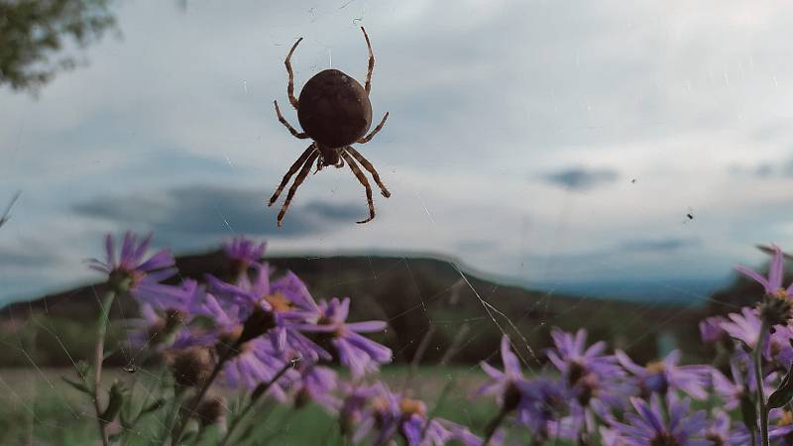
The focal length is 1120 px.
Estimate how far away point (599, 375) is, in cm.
14.0
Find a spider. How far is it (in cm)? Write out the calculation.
Pixel: (330, 128)
Opposite edges: (279, 225), (362, 27)
Apparent size = sqrt((362 - 279)^2 + (225 - 27)^2) = 215 px
True size ≈ 3.1 cm
Depth = focal length * true size / apparent size = 1120 * 3.1 / 215 = 16.1 cm
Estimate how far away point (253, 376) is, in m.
0.127
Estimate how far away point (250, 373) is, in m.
0.127
